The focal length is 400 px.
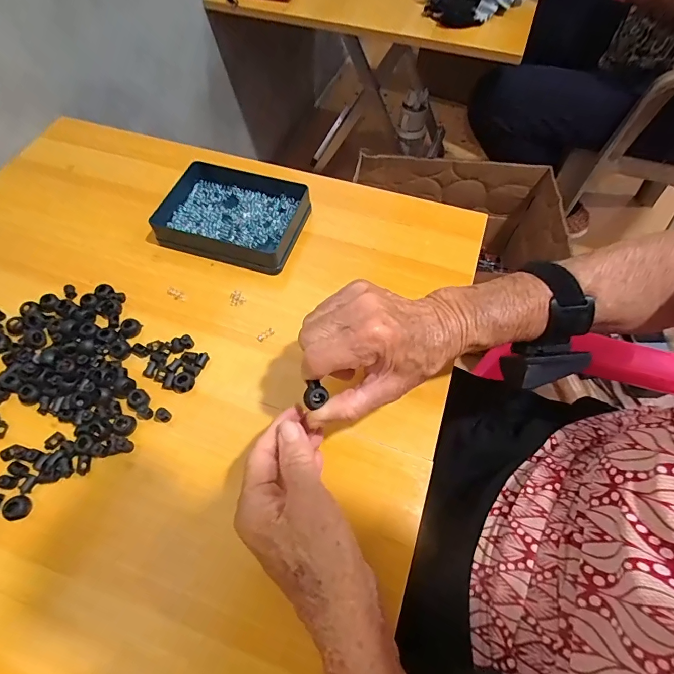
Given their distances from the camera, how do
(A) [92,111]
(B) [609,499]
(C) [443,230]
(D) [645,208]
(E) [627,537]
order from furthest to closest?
(D) [645,208], (A) [92,111], (C) [443,230], (B) [609,499], (E) [627,537]

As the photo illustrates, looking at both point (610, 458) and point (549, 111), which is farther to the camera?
point (549, 111)

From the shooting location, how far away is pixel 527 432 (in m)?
0.358

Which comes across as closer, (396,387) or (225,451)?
(396,387)

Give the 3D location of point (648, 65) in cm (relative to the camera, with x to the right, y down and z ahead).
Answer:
(57.5, -50.1, 73.3)

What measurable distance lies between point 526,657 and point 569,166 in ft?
2.992

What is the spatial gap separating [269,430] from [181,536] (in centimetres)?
11.3

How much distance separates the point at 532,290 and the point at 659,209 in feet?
4.150

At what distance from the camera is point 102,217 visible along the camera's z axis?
466mm

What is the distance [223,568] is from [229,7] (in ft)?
3.015

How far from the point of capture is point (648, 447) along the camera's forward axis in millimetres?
252

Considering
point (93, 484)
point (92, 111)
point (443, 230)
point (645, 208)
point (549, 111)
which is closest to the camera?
point (93, 484)

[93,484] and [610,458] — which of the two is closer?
[610,458]

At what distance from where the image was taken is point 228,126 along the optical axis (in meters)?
0.924

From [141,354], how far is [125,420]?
0.064m

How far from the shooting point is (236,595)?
28.0 centimetres

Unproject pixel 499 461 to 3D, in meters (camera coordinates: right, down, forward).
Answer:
(0.143, 0.109, 0.349)

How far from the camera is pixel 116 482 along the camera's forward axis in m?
0.319

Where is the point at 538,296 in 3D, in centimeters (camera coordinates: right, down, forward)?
(14.9, -3.0, 29.4)

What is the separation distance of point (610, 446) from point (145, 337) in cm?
39.7

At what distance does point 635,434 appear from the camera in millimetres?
268

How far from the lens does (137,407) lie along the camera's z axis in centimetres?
34.2

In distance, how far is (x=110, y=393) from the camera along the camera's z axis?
34.5cm
